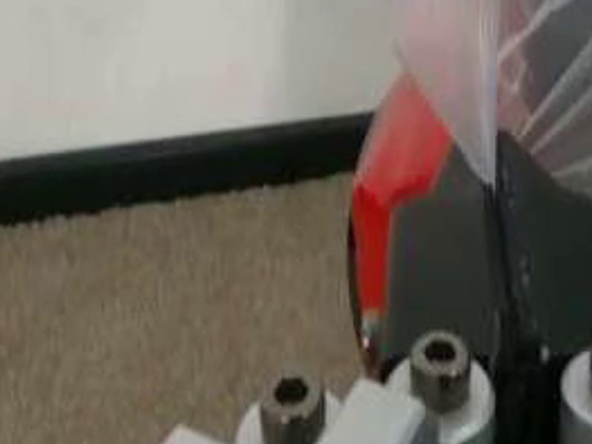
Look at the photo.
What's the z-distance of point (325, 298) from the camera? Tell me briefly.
Approximately 57.6 centimetres.
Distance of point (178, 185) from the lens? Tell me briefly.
That's 59.7 centimetres.
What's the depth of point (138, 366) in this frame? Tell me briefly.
The depth is 54.9 centimetres.
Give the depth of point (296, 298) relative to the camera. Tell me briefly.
Roughly 57.5 centimetres.
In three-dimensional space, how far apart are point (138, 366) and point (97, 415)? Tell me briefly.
About 3.6 centimetres apart.
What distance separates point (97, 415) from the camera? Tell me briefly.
Somewhere near 53.2 centimetres.
